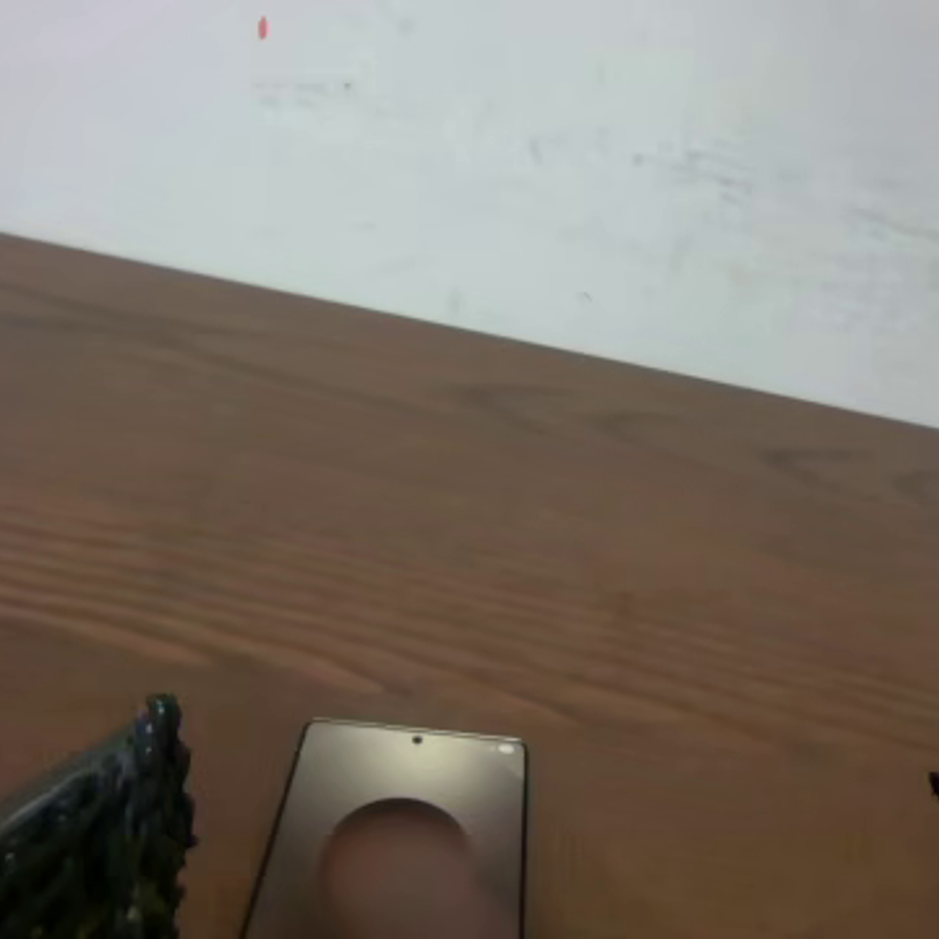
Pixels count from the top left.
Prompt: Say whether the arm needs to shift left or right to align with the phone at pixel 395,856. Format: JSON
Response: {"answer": "left"}

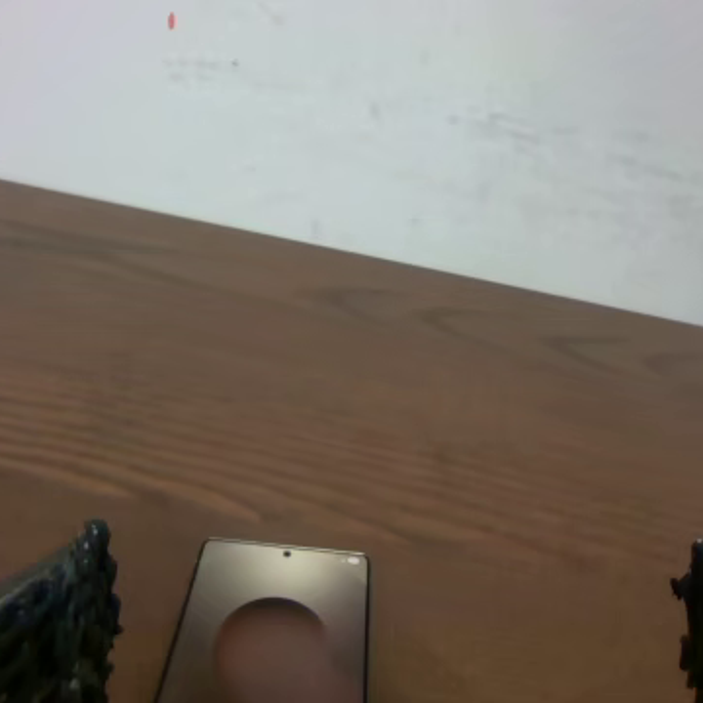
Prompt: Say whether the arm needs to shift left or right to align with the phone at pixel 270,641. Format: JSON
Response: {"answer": "left"}

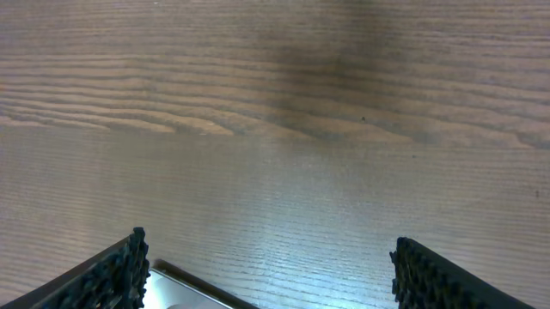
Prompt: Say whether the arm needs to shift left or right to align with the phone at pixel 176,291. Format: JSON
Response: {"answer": "left"}

